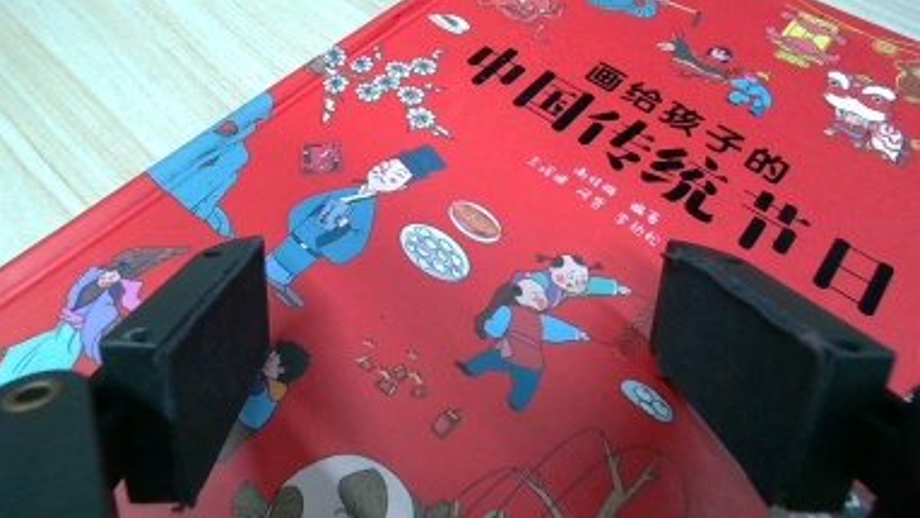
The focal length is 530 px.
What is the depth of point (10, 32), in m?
0.168
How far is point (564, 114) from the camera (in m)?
0.134
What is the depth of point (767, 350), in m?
0.063
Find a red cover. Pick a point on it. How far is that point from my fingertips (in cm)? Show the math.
Where the fingertips would meet: at (450, 259), depth ≈ 11.2 cm
Red cover: at (605, 102), depth ≈ 13.6 cm
Forward = object depth − fingertip depth = 13.6 − 11.2 = 2.4 cm
Right of the fingertips ≈ 4.3 cm
Down from the fingertips ≈ -4.0 cm
Distance = √(forward² + right² + down²) = √(2.4² + 4.3² + (-4.0)²) = 6.3 cm
